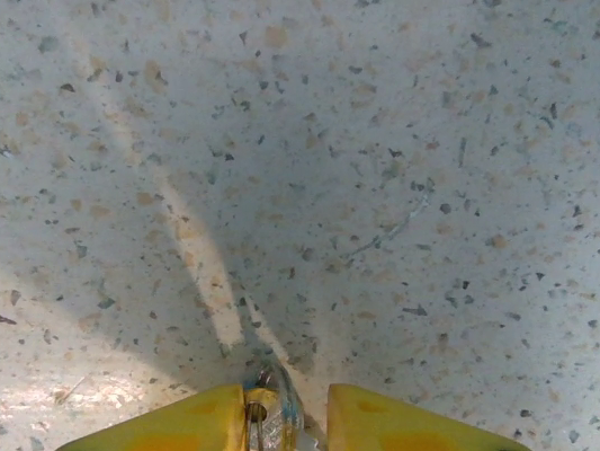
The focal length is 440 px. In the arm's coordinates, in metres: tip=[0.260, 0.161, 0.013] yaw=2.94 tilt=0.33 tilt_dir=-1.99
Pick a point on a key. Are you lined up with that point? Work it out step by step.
Key: at (284, 425)
Where the gripper would land: (286, 406)
Offset right in the image ≈ -0.001 m
Offset up in the image ≈ -0.004 m
Image right, in the arm's axes = (cos(yaw), sin(yaw)) = (cos(2.94), sin(2.94)) = (-0.980, 0.200)
Image up, in the arm's axes = (-sin(yaw), cos(yaw)) = (-0.200, -0.980)
Move = offset right × image right + offset up × image up = -0.001 × (-0.980, 0.200) + (-0.004) × (-0.200, -0.980) = (0.002, 0.004) m
Goal = tip + move = (0.260, 0.161) + (0.002, 0.004) = (0.262, 0.165) m
Distance to move = √(0.002² + 0.004²) = 0.004 m
Lined up (within 0.02 m)? 0.004 < 0.02, so yes
